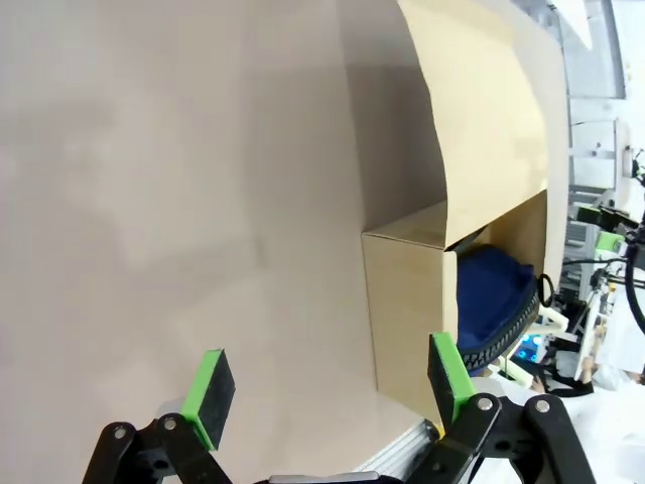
Prompt: The point at (83,469) or the point at (421,152): which one is farther away from the camera?
Response: the point at (421,152)

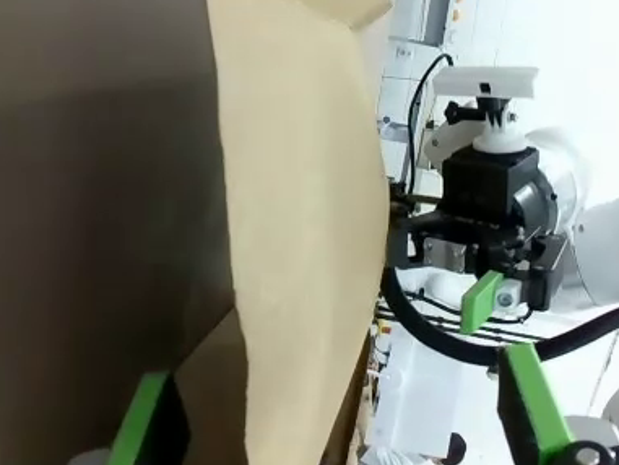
Prompt: The point at (514,264) or the point at (618,116): which one is farther away from the camera?
Response: the point at (618,116)

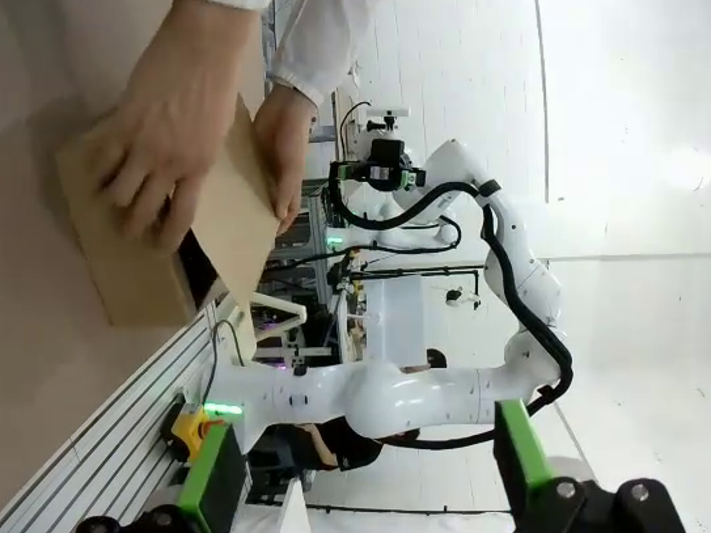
Prompt: The point at (703,144) or the point at (38,98): which one is farther away from the camera?
Response: the point at (703,144)

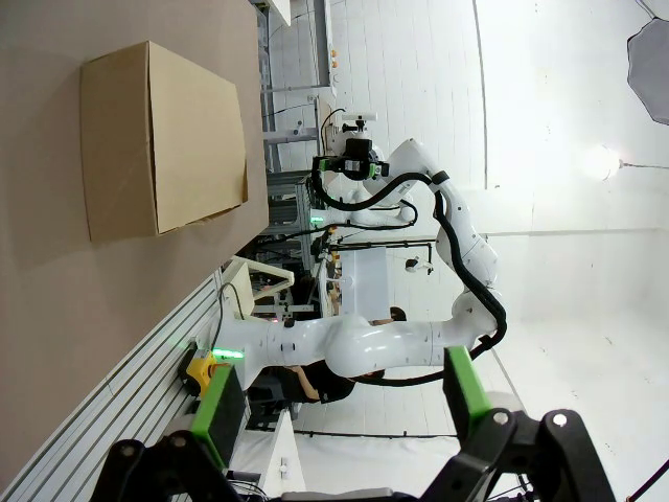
Prompt: The point at (49,270) or the point at (425,62): which one is farther away from the camera?
Response: the point at (425,62)

